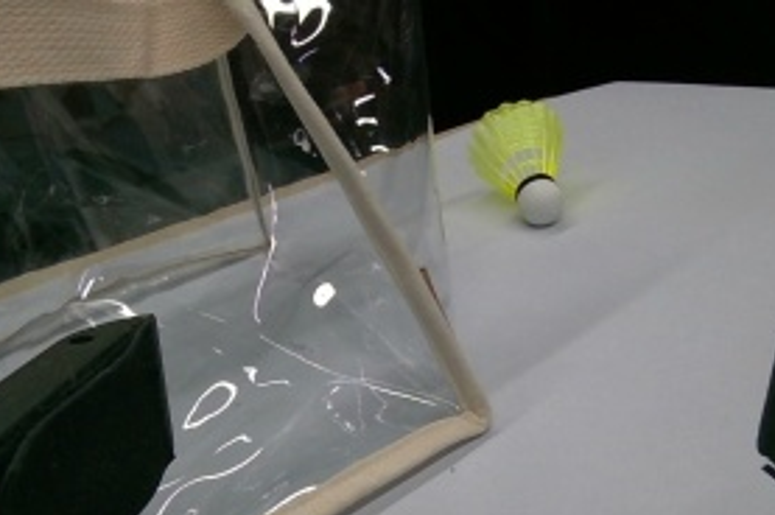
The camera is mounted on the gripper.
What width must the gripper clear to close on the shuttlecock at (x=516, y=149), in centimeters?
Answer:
My estimate is 6 cm.
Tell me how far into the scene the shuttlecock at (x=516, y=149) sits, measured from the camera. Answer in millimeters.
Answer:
About 376 mm.
